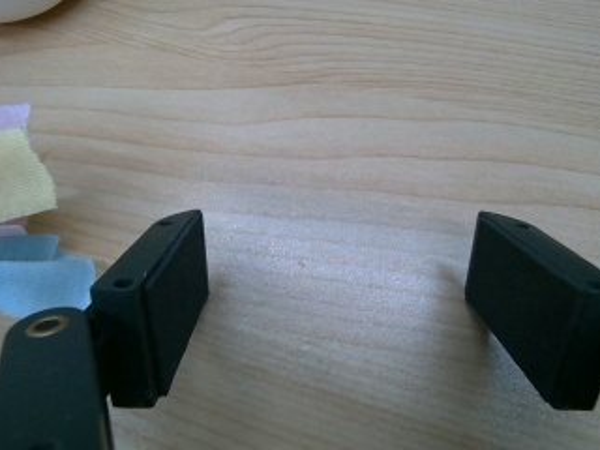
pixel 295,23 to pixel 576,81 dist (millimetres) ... 104
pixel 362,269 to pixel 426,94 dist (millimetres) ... 69
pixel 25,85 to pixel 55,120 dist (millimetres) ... 22
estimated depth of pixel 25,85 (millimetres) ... 142
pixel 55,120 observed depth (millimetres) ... 134
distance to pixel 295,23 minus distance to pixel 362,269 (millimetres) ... 49
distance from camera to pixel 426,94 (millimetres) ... 138
